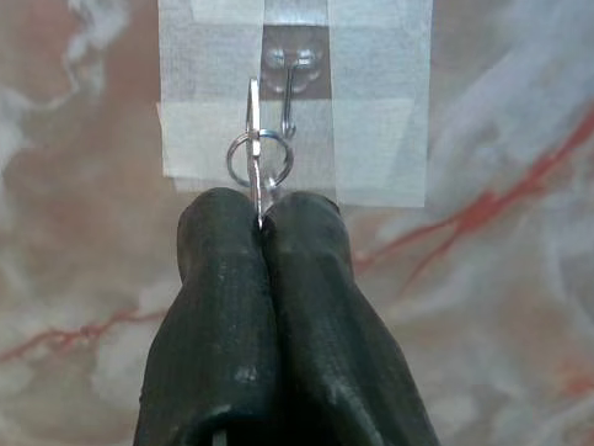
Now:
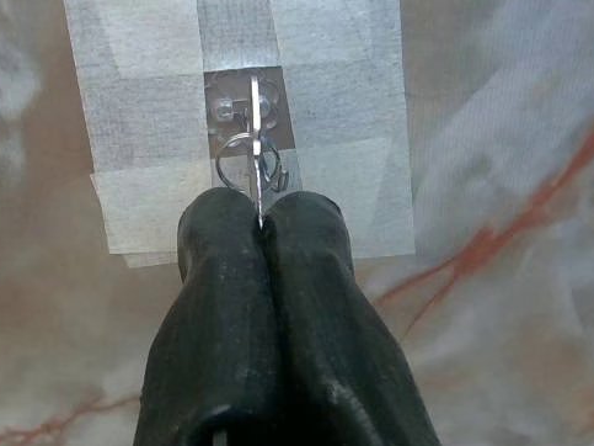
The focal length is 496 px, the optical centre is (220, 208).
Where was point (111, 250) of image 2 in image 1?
[164, 173]
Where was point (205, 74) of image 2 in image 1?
[265, 26]
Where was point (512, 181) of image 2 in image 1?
[515, 150]
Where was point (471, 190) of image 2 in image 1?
[479, 154]
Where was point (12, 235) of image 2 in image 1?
[84, 150]
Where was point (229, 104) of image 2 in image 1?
[281, 54]
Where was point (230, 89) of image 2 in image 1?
[283, 41]
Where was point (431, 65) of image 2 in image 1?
[454, 39]
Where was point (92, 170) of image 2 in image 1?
[159, 100]
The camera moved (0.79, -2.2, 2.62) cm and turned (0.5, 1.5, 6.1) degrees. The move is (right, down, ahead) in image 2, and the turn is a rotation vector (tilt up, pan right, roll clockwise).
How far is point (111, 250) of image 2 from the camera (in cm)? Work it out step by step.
Same point in image 1: (164, 173)
Lens distortion: small
Corrected for the turn = (164, 173) rotated by (-0.5, -1.5, -6.1) degrees = (148, 184)
Shift in y = 184 - 250 = -66 px
Pixels from centre = 184 - 208 = -24 px
Depth = (focal length × move down - pixels from centre × move ahead) / shift = (496 × (-2.2) - (-24) × 2.62) / (-66) = (-1091.2 - (-62.88)) / (-66) = -1028.32 / (-66) = 15.6 cm
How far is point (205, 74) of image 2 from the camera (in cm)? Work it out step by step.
Same point in image 1: (265, 26)
Lens distortion: small
Corrected for the turn = (265, 26) rotated by (-0.5, -1.5, -6.1) degrees = (233, 28)
Shift in y = 28 - 74 = -46 px
Pixels from centre = 28 - 208 = -180 px
Depth = (focal length × move down - pixels from centre × move ahead) / shift = (496 × (-2.2) - (-180) × 2.62) / (-46) = (-1091.2 - (-471.6)) / (-46) = -619.6 / (-46) = 13.5 cm
